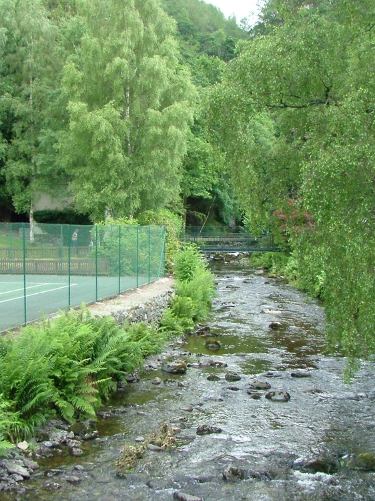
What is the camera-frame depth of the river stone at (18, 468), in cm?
745.3
